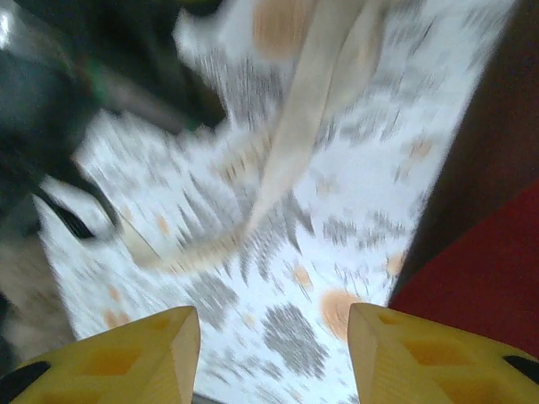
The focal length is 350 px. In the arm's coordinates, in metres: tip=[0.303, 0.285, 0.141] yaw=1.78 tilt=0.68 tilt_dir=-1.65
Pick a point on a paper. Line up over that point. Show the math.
Paper: pixel (499, 280)
Going straight down, the gripper lands at: (413, 205)
Offset right in the image ≈ 0.044 m
Offset up in the image ≈ -0.033 m
Image right, in the arm's axes = (cos(yaw), sin(yaw)) = (cos(1.78), sin(1.78)) = (-0.208, 0.978)
Image up, in the arm's axes = (-sin(yaw), cos(yaw)) = (-0.978, -0.208)
Move = offset right · image right + offset up · image up = 0.044 · (-0.208, 0.978) + (-0.033) · (-0.978, -0.208) = (0.023, 0.050) m
Target = tip + move = (0.303, 0.285) + (0.023, 0.050) = (0.326, 0.335) m
Length of the move = √(0.023² + 0.050²) = 0.055 m
Lined up to begin with (within 0.02 m)? 0.055 ≥ 0.02, so no
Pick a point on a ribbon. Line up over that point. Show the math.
Ribbon: pixel (303, 127)
Going straight down, the gripper lands at: (413, 205)
Offset right in the image ≈ -0.069 m
Offset up in the image ≈ 0.039 m
Image right, in the arm's axes = (cos(yaw), sin(yaw)) = (cos(1.78), sin(1.78)) = (-0.208, 0.978)
Image up, in the arm's axes = (-sin(yaw), cos(yaw)) = (-0.978, -0.208)
Move = offset right · image right + offset up · image up = -0.069 · (-0.208, 0.978) + 0.039 · (-0.978, -0.208) = (-0.024, -0.076) m
Target = tip + move = (0.303, 0.285) + (-0.024, -0.076) = (0.279, 0.209) m
Length of the move = √((-0.024)² + (-0.076)²) = 0.080 m
Lined up to begin with (within 0.02 m)? 0.080 ≥ 0.02, so no
